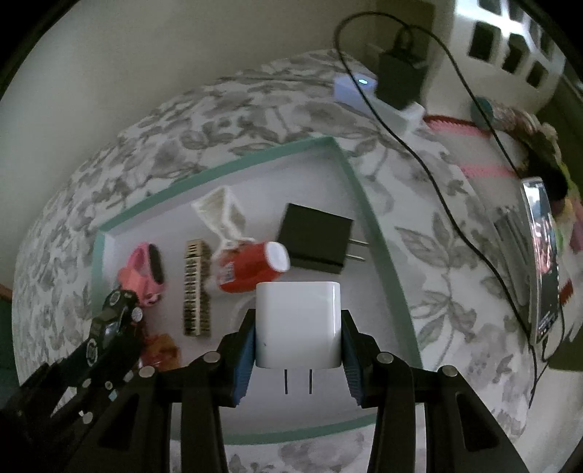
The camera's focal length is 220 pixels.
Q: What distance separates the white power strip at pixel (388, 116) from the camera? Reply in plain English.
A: 20.4 centimeters.
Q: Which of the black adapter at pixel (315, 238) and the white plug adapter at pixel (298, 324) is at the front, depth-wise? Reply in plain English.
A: The white plug adapter.
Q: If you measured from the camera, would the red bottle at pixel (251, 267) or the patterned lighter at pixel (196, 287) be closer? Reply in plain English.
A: Looks like the red bottle.
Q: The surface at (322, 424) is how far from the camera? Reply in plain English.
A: The surface at (322, 424) sits about 14.0 centimeters away.
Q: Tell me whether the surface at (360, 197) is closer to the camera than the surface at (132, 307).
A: no
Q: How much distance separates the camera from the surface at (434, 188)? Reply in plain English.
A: About 18.9 centimeters.
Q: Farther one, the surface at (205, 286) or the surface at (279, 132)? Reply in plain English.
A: That would be the surface at (279, 132).
